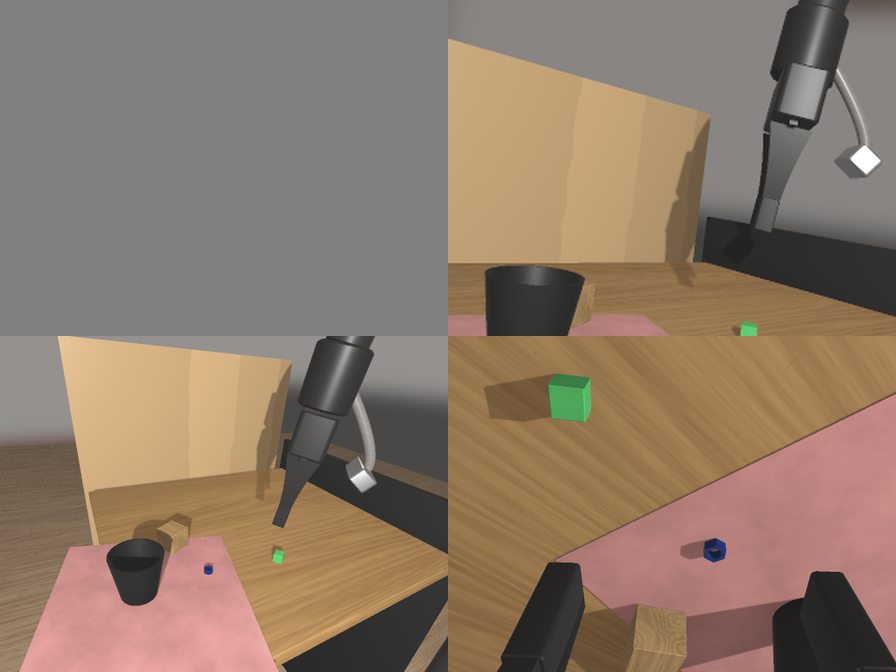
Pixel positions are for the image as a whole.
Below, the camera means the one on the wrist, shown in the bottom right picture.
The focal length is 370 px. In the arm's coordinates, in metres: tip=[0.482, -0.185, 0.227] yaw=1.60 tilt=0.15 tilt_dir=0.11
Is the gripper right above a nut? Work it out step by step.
Nut: at (716, 554)
Going straight down, the gripper lands at: (685, 407)
Gap right in the picture ~ 0.030 m
Gap up in the picture ~ -0.116 m
Picture right, in the arm's axes = (cos(yaw), sin(yaw)) = (cos(1.60), sin(1.60)) = (-0.029, 1.000)
Picture up, in the arm's axes = (-sin(yaw), cos(yaw)) = (-1.000, -0.029)
Move = gap right * picture right + gap up * picture up = 0.030 * (-0.029, 1.000) + (-0.116) * (-1.000, -0.029) = (0.115, 0.033) m
Target = tip + move = (0.482, -0.185) + (0.115, 0.033) = (0.597, -0.152) m
Distance to move = sqrt(0.115**2 + 0.033**2) = 0.120 m
Lined up (within 0.02 m)? 0.120 >= 0.02, so no
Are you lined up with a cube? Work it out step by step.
Cube: at (570, 397)
Going straight down, the gripper lands at: (685, 407)
Gap right in the picture ~ -0.063 m
Gap up in the picture ~ 0.011 m
Picture right, in the arm's axes = (cos(yaw), sin(yaw)) = (cos(1.60), sin(1.60)) = (-0.029, 1.000)
Picture up, in the arm's axes = (-sin(yaw), cos(yaw)) = (-1.000, -0.029)
Move = gap right * picture right + gap up * picture up = -0.063 * (-0.029, 1.000) + 0.011 * (-1.000, -0.029) = (-0.009, -0.063) m
Target = tip + move = (0.482, -0.185) + (-0.009, -0.063) = (0.473, -0.248) m
Distance to move = sqrt((-0.009)**2 + (-0.063)**2) = 0.064 m
Lined up (within 0.02 m)? 0.064 >= 0.02, so no
